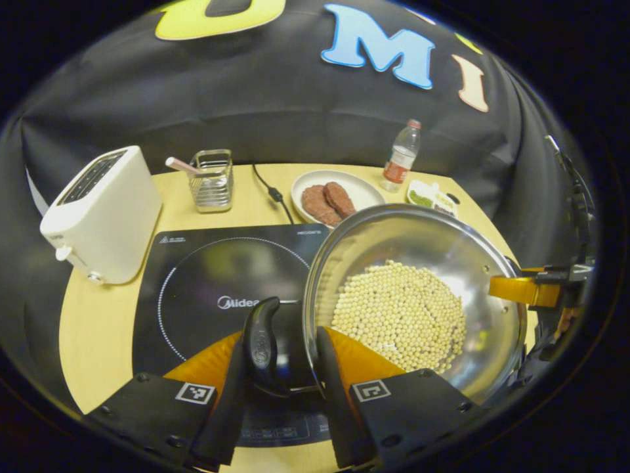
| nearest pick (point <321, 211>, point <336, 180>) | point <321, 211> |
| point <237, 322> depth (from camera) (mm) | 205 |
| measured depth of point <331, 267> (mm) | 195 |
| point <245, 119> camera range (mm) | 404 |
| point <215, 125> distance from lens (mm) | 388 |
| distance camera to point <260, 123> (mm) | 426 |
